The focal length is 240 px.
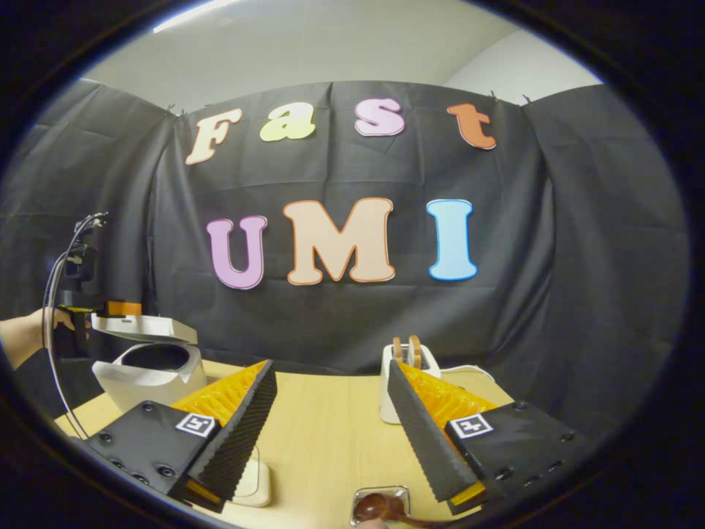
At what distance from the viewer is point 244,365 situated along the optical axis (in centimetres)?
79.5

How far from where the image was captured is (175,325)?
36.9 cm

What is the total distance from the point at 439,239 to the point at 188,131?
1.278 m

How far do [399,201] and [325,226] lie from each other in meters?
0.251

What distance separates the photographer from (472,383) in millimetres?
556

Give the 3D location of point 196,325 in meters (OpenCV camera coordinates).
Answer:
(-0.635, 0.279, 0.779)

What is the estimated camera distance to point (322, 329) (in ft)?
2.535

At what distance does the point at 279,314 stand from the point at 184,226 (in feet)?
1.930

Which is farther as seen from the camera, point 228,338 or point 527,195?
point 228,338

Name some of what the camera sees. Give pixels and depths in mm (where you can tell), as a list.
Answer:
- small clear dish (381, 494)
- toaster (391, 399)
- bench (324, 426): 406 mm
- white rice cooker (147, 375)
- rice cooker lid (142, 330)

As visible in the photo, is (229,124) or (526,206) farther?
(229,124)

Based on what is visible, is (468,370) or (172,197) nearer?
(468,370)

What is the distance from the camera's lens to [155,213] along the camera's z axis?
72.1 centimetres

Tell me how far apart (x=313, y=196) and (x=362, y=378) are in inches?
26.45

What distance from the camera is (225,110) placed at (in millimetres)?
753

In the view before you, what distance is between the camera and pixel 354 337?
0.766 meters

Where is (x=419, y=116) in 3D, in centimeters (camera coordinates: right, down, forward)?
(25.7, -62.2, 68.3)

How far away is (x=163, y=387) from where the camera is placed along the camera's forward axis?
0.253 metres
